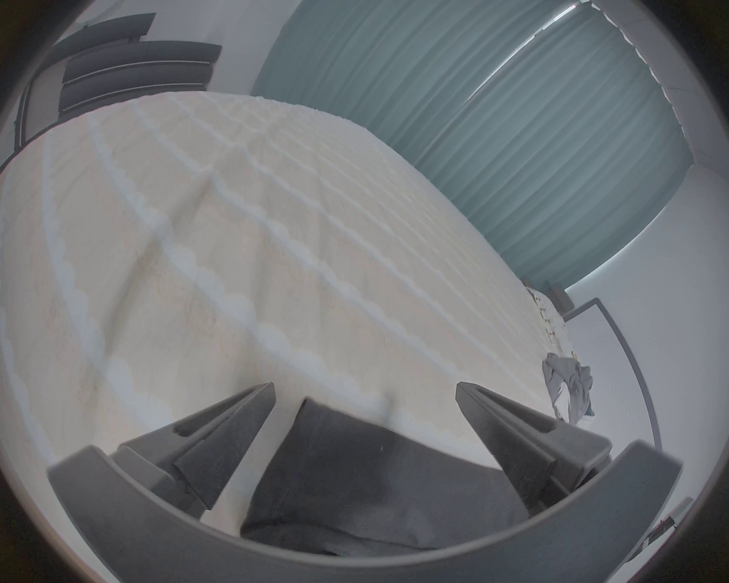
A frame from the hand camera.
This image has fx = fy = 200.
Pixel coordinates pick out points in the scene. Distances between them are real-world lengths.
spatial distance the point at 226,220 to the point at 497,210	63.0 inches
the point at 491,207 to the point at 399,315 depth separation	39.2 inches
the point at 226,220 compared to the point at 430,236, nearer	the point at 226,220
